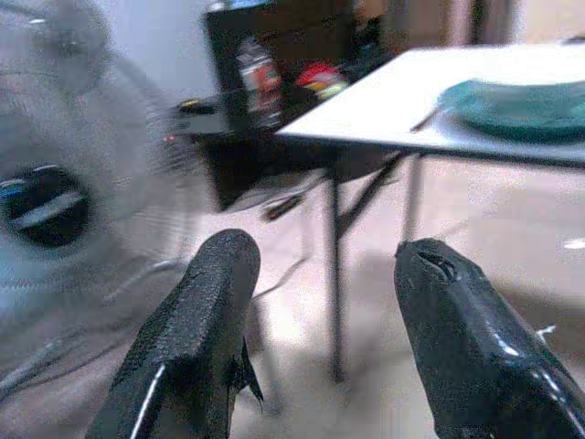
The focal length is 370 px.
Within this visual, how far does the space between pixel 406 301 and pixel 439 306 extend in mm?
20

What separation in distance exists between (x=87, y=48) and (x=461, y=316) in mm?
432

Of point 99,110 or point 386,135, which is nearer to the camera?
point 99,110

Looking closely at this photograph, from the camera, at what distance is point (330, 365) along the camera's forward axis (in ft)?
2.898

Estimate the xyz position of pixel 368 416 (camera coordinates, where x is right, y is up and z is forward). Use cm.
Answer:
(16.4, -42.5, 79.8)

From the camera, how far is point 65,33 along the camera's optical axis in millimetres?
356

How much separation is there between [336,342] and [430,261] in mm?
808

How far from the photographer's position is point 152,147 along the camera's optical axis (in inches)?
17.13

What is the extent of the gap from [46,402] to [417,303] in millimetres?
579

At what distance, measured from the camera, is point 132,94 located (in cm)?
41.5

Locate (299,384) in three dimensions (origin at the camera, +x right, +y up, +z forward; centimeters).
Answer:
(1.5, -38.4, 86.5)

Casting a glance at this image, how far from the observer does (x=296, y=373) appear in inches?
34.76

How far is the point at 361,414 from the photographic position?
2.634 feet

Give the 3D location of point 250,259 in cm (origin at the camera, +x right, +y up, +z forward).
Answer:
(-1.1, -1.0, 9.8)

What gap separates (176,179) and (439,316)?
43.5cm

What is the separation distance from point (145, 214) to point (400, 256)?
0.385 meters

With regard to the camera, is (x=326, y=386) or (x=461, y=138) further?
(x=326, y=386)

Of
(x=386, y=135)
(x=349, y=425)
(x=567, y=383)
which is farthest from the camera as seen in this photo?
(x=349, y=425)

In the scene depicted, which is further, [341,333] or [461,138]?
[341,333]

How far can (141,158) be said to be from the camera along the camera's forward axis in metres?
0.423

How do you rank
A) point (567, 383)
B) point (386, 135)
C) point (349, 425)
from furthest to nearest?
point (349, 425) → point (386, 135) → point (567, 383)

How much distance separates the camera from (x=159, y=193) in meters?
0.444

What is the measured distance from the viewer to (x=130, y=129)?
414 millimetres
